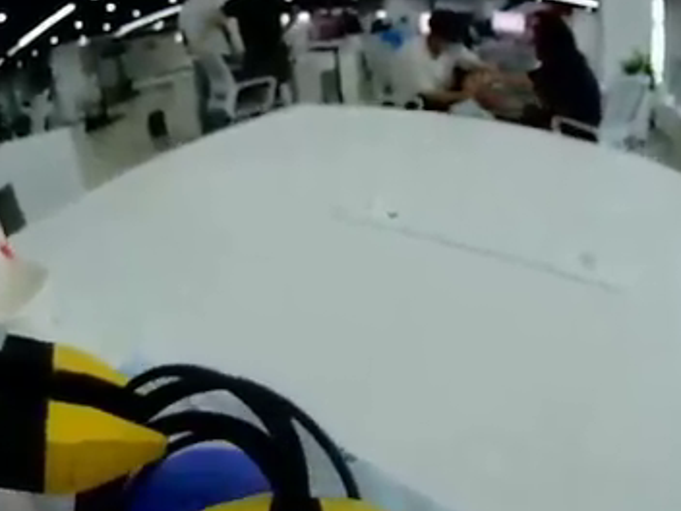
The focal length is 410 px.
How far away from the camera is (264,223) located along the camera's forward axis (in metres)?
0.42

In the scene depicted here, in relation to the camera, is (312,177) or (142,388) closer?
(142,388)

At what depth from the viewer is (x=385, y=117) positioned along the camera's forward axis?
876 millimetres

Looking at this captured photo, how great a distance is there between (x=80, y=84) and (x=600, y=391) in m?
5.31

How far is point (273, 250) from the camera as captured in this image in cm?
36.6

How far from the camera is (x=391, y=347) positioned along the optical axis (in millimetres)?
252

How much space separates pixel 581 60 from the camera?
1.92m

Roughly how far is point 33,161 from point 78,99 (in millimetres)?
3193

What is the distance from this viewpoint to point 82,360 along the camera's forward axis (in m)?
0.13

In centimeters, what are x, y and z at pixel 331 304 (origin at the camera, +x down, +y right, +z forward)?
(3.5, -0.6, 29.3)

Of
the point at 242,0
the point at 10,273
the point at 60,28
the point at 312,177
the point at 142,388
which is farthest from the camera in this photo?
the point at 60,28

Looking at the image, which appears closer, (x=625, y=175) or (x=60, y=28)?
(x=625, y=175)

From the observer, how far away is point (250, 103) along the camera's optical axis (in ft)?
9.16

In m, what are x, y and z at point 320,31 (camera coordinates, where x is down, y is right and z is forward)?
(-1.952, -0.118, 3.192)

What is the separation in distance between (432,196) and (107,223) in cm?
39.9

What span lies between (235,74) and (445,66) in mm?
1474

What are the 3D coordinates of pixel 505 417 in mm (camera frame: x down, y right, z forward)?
(84, 93, 199)

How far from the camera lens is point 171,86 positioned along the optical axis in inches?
167.43

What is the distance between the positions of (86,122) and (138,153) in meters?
1.04

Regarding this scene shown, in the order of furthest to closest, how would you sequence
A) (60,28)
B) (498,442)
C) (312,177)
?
(60,28), (312,177), (498,442)

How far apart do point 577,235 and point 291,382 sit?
333 millimetres

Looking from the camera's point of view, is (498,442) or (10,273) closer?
(498,442)

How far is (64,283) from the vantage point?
0.34 m
